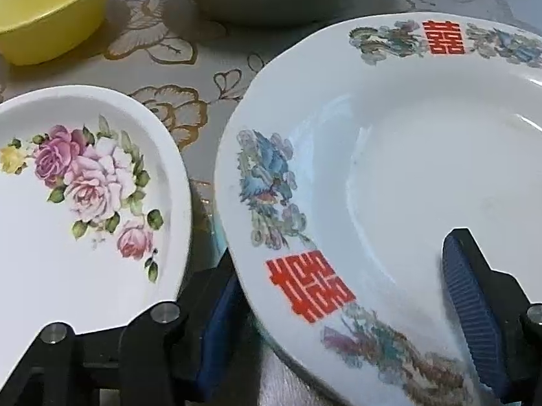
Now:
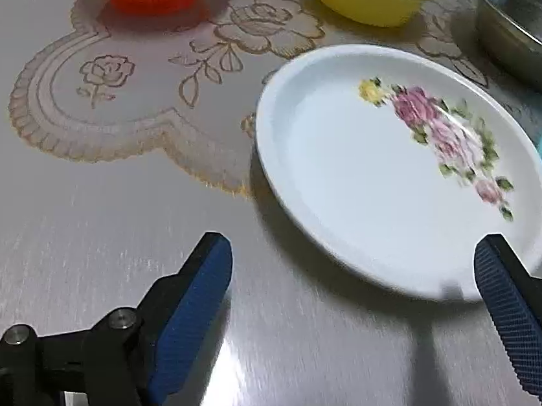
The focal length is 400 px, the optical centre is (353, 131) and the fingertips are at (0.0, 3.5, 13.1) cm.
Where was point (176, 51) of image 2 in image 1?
out of view
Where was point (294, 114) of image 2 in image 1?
out of view
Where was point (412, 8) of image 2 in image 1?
[96, 11]
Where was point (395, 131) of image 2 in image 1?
[35, 198]
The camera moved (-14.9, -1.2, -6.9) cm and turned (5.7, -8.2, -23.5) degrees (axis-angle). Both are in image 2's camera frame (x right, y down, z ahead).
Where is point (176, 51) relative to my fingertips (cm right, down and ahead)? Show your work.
Match in image 1: out of view, so can't triangulate
Depth by eye ≈ 22.2 cm
Right of the camera ≈ -10.8 cm
Down from the camera ≈ -4.9 cm
Offset = (right, down, depth) - fingertips = (-10.8, -4.9, 22.2) - (0.0, 3.5, 13.1) = (-10.8, -8.4, 9.1) cm
Between the fingers? no
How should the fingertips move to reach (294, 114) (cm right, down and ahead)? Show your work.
Match in image 1: out of view, so can't triangulate
Depth by eye ≈ 19.1 cm
Right of the camera = (x - centre x) * depth / focal length = (294 - 353) * 19.1 / 400 = -2.8 cm
Down from the camera = (y - centre y) * depth / focal length = (114 - 131) * 19.1 / 400 = -0.8 cm
Offset = (right, down, depth) - fingertips = (-2.8, -0.8, 19.1) - (0.0, 3.5, 13.1) = (-2.8, -4.3, 6.0) cm
Between the fingers? no
